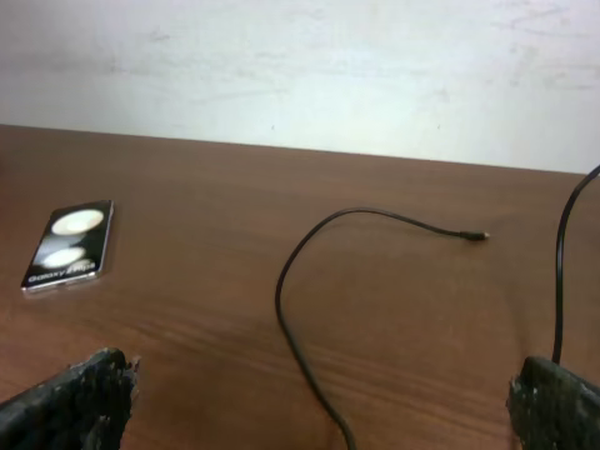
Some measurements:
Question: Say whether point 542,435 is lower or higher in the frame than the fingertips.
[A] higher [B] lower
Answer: B

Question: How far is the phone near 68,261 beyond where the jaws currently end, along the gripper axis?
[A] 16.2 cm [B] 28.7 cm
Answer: B

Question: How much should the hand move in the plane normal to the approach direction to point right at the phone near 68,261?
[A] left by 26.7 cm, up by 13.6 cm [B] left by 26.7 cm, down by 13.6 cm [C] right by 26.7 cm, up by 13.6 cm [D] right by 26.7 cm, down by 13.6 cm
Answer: B

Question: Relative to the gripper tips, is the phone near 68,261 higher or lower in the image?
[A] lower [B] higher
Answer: B

